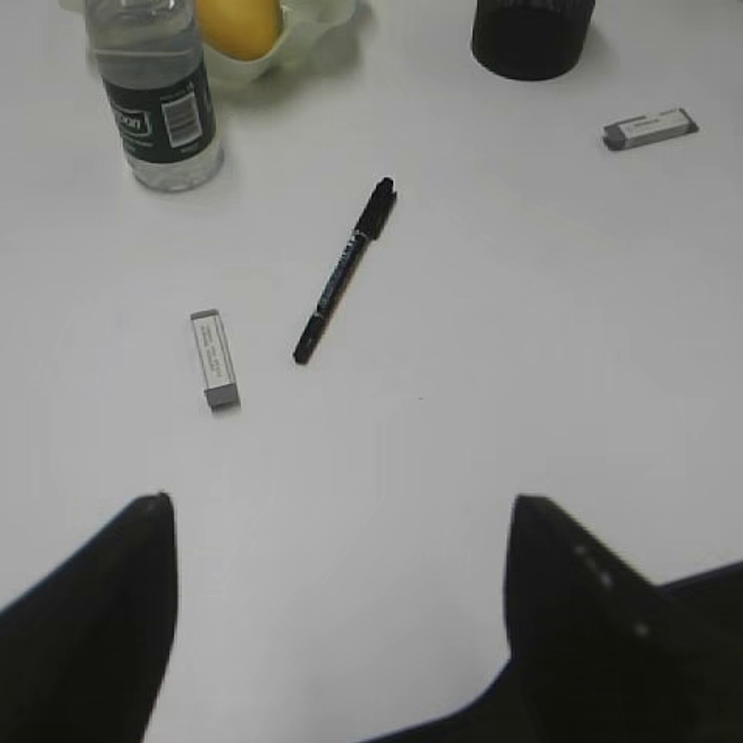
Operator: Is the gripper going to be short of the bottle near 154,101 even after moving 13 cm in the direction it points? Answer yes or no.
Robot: yes
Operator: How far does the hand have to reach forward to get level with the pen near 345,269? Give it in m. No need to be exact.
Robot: Looks like 0.30 m.
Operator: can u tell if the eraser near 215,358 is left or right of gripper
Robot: left
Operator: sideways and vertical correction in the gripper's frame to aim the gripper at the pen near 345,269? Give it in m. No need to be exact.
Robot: To line the gripper up with the pen near 345,269 in its own frame, it should move 0.01 m right and 0.03 m down.
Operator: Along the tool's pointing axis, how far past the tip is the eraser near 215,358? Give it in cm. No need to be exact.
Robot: Roughly 25 cm ahead of the tips.
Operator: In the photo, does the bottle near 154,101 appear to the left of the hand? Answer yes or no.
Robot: yes
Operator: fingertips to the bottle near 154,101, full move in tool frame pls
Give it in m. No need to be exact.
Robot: The gripper should go 0.10 m left, 0.05 m up and 0.33 m forward.
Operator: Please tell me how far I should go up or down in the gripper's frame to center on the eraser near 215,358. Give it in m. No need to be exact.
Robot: For the arm to point straight at the eraser near 215,358, its up/down shift in the gripper's frame is 0.06 m down.
